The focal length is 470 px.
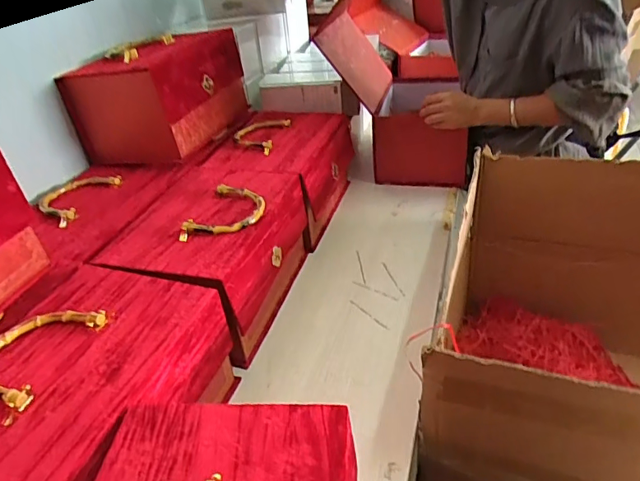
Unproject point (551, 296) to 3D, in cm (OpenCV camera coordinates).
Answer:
(47.8, 11.6, 98.0)

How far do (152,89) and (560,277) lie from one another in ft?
2.77

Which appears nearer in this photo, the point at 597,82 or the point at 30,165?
the point at 597,82

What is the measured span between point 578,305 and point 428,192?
1.273 ft

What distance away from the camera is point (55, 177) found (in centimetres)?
103.1

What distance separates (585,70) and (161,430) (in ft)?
2.73

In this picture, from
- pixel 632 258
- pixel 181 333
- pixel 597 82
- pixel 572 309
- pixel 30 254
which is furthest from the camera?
pixel 572 309

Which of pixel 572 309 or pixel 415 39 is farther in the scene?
pixel 415 39

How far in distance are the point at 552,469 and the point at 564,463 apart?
2.0cm

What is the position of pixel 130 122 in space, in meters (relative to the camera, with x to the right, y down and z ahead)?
(-0.348, -0.217, 0.871)

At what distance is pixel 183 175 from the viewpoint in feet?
2.86

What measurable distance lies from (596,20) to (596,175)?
0.25 metres

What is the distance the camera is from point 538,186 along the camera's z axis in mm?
838

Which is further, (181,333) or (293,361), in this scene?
(293,361)

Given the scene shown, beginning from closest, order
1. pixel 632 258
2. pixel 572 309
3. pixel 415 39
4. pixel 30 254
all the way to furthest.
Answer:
1. pixel 30 254
2. pixel 632 258
3. pixel 572 309
4. pixel 415 39

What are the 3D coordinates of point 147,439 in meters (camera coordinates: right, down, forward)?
(-0.156, 0.180, 0.430)

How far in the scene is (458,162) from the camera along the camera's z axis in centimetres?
104.9

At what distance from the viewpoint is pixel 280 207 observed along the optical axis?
78.6 centimetres

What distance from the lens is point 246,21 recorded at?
108.9 centimetres

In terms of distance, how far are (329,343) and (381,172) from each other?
0.53m

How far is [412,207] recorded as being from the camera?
101.3 centimetres

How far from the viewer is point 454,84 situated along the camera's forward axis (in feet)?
3.98

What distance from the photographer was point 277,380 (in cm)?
68.1
